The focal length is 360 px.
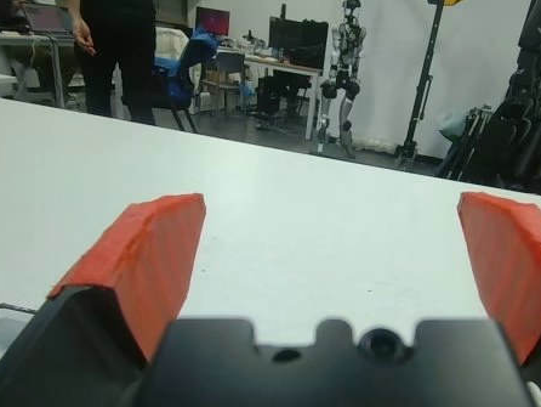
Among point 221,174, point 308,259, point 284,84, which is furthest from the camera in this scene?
point 284,84

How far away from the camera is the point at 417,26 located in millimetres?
2992

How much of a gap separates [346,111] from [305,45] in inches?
35.27

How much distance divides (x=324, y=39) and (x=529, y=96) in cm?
220.9

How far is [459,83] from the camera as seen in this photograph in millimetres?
3013

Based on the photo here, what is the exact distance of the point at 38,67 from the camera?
3333 millimetres

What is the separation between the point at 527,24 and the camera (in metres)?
1.377

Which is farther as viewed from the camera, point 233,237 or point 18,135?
point 18,135

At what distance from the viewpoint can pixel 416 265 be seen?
350 mm

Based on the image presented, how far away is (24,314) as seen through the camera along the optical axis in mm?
230

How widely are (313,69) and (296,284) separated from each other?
127.36 inches

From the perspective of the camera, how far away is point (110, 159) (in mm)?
558

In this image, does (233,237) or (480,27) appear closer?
(233,237)

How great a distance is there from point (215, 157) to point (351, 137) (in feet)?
9.008

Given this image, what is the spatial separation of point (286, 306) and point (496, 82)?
340.8cm

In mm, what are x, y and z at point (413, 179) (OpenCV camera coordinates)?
(251, -44, 615)

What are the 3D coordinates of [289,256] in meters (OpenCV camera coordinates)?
(0.018, 0.052, 0.349)

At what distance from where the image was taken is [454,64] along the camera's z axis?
2.988 metres

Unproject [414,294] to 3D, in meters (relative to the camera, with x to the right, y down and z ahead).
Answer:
(0.128, 0.081, 0.303)

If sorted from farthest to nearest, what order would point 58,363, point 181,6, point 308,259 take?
point 181,6
point 308,259
point 58,363

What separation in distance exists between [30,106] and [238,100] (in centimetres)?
319.7

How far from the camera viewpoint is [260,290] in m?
0.297
